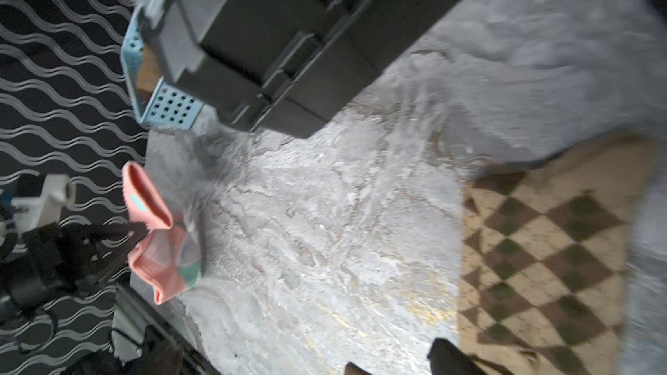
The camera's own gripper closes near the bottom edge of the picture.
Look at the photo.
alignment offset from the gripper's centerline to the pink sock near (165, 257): left: 0.195 m and down: 0.129 m
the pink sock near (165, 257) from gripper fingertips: 0.327 m
